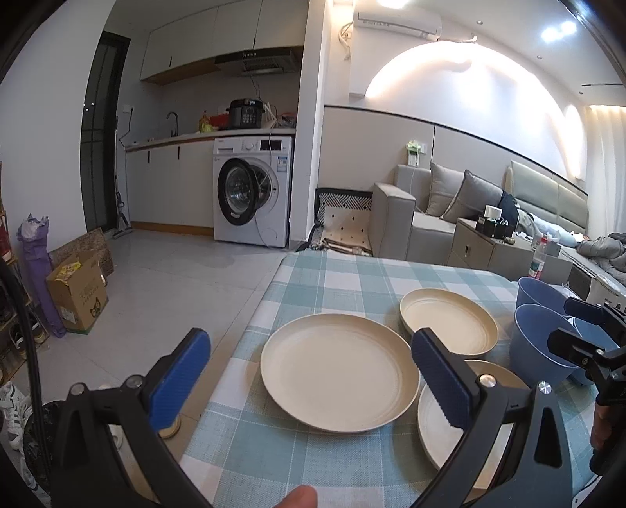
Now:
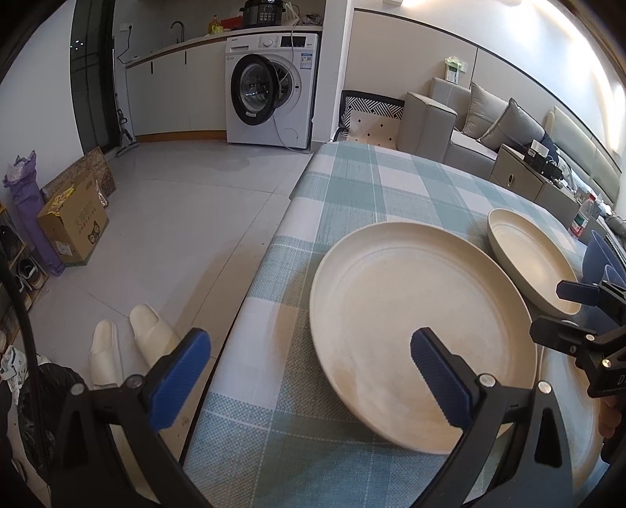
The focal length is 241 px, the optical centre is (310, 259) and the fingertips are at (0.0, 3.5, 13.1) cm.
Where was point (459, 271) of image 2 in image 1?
[366, 339]
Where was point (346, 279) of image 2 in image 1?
[284, 347]
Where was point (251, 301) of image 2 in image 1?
[233, 359]
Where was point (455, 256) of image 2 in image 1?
[363, 331]
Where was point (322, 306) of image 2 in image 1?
[268, 360]
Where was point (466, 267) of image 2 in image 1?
[371, 336]
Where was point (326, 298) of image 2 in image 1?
[271, 358]
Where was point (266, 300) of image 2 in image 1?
[241, 359]
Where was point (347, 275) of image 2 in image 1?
[285, 345]
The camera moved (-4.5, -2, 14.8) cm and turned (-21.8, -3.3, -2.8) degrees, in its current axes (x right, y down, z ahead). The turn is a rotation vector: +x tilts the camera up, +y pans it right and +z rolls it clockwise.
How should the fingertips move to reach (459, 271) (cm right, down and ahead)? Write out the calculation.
Same point in image 1: (366, 339)
Lens distortion: too large to triangulate
Depth by eye: about 20.2 cm
Right of the camera: about 14.5 cm
Down from the camera: about 1.2 cm
From the fingertips = (right, down, depth) - fingertips = (14.5, 1.2, 20.2) - (0.0, 3.5, 13.1) = (14.5, -2.3, 7.1) cm
Is that point where the fingertips would close? no
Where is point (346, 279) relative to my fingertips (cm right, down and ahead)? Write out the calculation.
Same point in image 1: (284, 347)
Lens distortion: small
With the camera's turn undone = (284, 347) rotated by (21.8, 3.3, 2.8) degrees = (297, 251)
Shift in x = 297 - 346 = -49 px
Pixels from centre = 297 - 310 = -13 px
Depth = (focal length * move right - pixels from centre * move ahead) / shift = (241 * (-4.5) - (-13) * 14.8) / (-49) = (-1084.5 - (-192.4)) / (-49) = -892.1 / (-49) = 18.2 cm
Right of the camera = (x - centre x) * depth / focal length = (346 - 310) * 18.2 / 241 = 2.7 cm
Down from the camera = (y - centre y) * depth / focal length = (279 - 259) * 18.2 / 241 = 1.5 cm
From the fingertips = (right, down, depth) - fingertips = (2.7, 1.5, 18.2) - (0.0, 3.5, 13.1) = (2.7, -2.0, 5.1) cm
Is that point where the fingertips would close? no
